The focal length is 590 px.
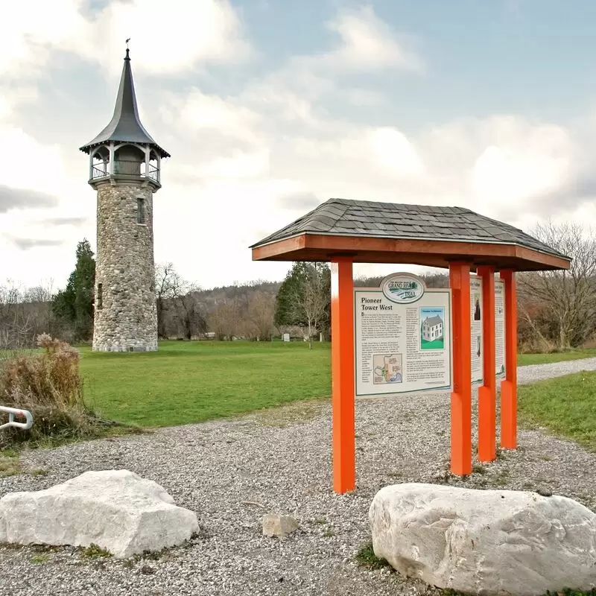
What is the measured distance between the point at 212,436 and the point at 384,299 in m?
4.45

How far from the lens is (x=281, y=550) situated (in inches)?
175

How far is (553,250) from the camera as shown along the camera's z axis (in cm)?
708

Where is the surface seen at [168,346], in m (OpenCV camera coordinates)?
(-9.15, 3.40, 41.53)

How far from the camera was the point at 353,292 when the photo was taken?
5.77m

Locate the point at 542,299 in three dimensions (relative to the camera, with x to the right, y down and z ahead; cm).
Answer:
(1401, 6, 3359)

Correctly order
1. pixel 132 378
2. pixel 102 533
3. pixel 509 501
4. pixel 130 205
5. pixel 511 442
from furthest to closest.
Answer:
pixel 130 205 → pixel 132 378 → pixel 511 442 → pixel 102 533 → pixel 509 501

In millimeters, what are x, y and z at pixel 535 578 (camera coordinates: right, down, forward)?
(1385, 1638, 3426)

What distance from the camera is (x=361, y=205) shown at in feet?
20.4

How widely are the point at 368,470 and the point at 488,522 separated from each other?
3.34 m

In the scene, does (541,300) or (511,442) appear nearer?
(511,442)

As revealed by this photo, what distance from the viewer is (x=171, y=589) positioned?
12.6 feet

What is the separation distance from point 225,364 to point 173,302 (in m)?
29.5

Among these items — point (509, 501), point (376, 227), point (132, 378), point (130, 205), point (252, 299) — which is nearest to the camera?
point (509, 501)

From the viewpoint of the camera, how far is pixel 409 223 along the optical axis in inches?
233

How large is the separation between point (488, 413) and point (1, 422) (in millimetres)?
6763

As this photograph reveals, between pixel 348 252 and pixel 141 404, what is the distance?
28.5 ft

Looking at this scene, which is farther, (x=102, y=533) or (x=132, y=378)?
(x=132, y=378)

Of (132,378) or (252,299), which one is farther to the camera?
(252,299)

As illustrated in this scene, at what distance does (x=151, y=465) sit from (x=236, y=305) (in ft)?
170

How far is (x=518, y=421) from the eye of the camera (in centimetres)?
998

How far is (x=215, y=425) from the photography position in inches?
405

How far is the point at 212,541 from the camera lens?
182 inches
